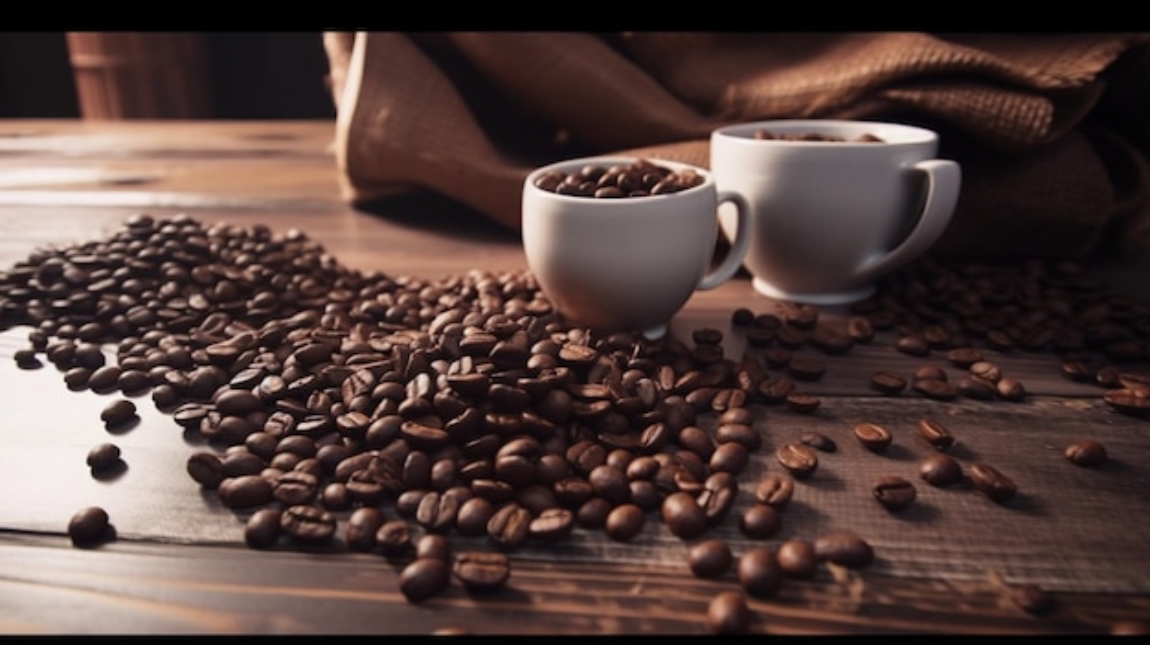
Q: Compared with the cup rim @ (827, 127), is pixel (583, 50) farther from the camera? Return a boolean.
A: True
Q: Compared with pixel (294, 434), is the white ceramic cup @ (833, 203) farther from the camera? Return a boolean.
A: True
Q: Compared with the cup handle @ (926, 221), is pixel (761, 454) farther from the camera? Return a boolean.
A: False
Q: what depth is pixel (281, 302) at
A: 46.4 cm.
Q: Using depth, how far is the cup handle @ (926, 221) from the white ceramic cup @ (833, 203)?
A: 3.4 cm.
